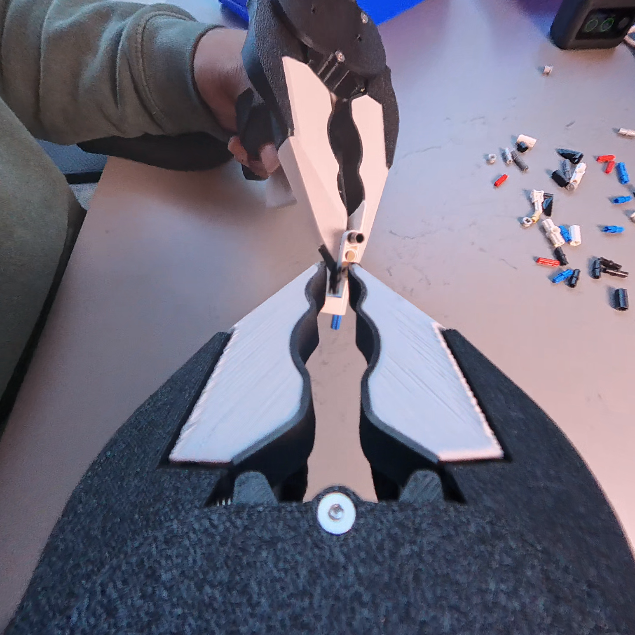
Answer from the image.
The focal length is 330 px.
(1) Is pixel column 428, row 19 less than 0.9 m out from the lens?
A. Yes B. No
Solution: A
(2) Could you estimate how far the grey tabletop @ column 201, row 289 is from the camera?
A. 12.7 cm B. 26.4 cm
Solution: B
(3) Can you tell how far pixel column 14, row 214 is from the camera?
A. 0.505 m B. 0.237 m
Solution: B
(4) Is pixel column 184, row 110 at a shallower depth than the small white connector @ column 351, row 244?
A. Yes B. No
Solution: B
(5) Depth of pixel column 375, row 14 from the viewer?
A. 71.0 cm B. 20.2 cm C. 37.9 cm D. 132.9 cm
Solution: C
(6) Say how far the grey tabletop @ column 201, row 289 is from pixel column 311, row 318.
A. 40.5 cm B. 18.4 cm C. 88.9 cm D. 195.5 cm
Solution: B
